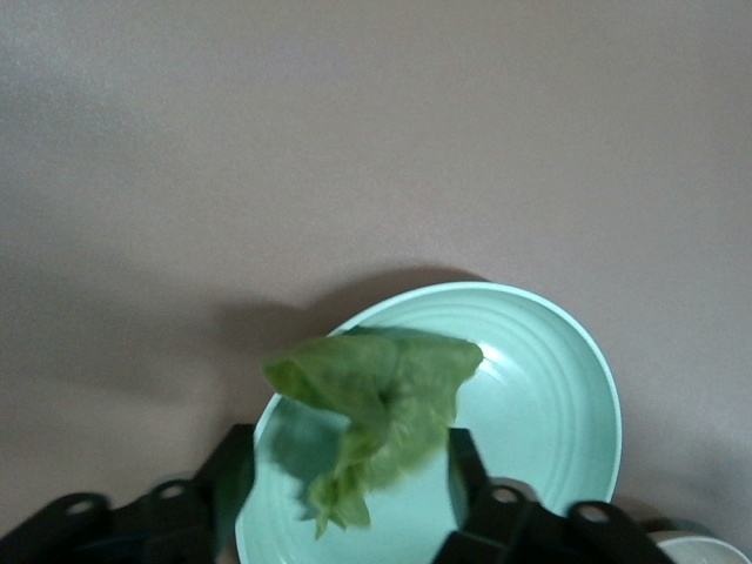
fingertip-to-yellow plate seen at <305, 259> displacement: no yellow plate in this image
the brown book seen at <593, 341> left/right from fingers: not found
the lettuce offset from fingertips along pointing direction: 0.9 cm
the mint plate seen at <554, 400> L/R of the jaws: right
